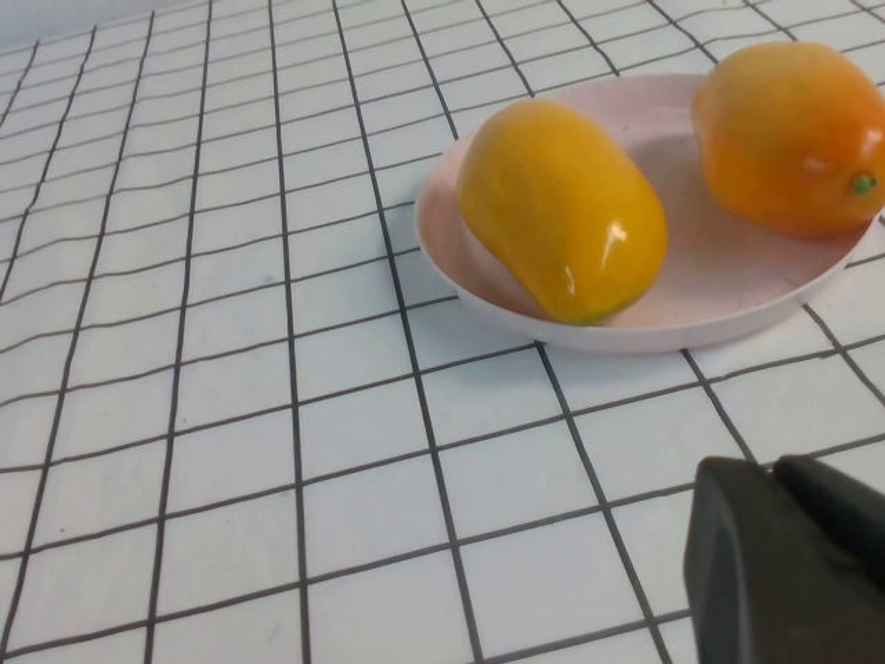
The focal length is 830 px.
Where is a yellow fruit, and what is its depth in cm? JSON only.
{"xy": [555, 199], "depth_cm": 29.0}
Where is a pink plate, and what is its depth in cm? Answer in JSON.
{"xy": [733, 277], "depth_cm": 31.7}
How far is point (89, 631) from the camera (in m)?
0.26
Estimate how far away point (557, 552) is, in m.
0.25
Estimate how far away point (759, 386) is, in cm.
28.0
